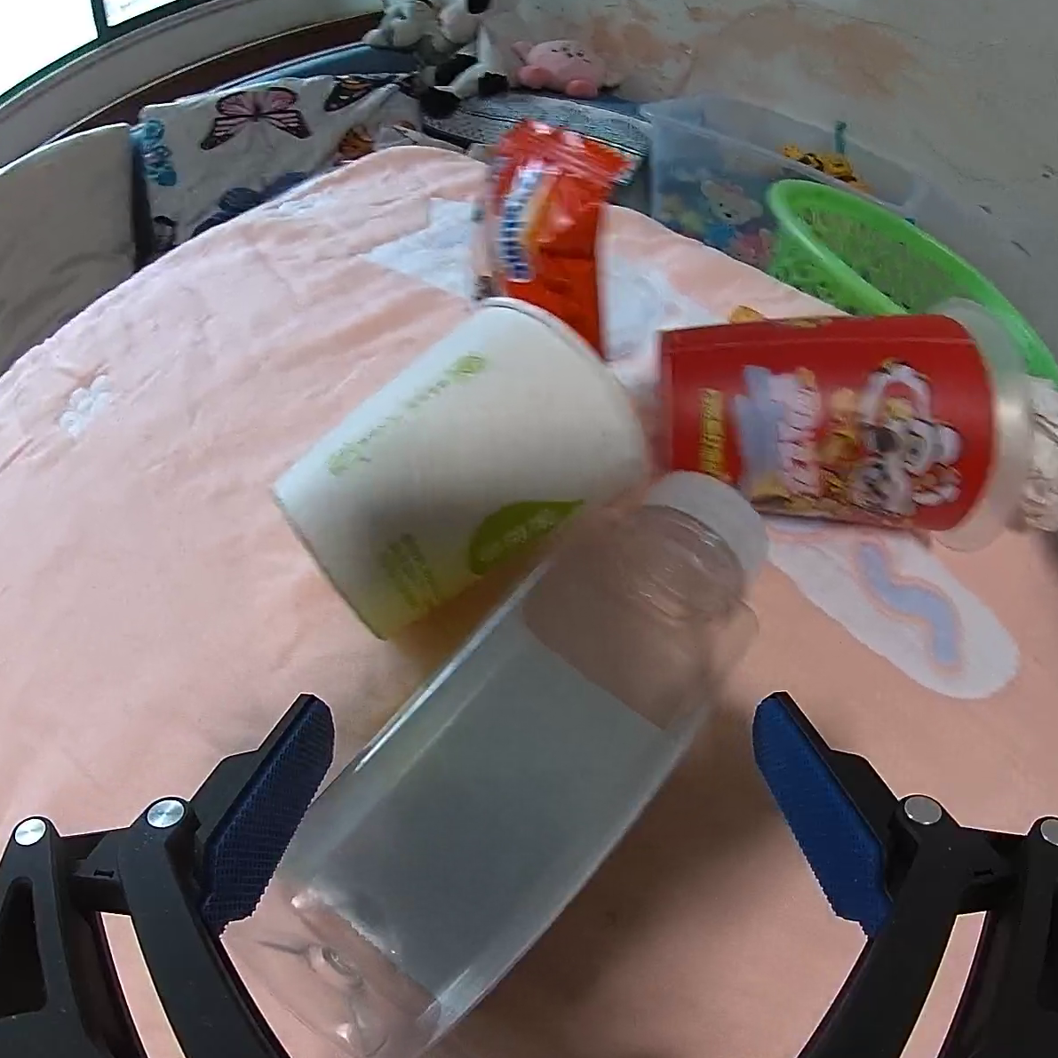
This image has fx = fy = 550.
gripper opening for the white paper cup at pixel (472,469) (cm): 5.5
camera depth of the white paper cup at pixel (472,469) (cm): 12.5
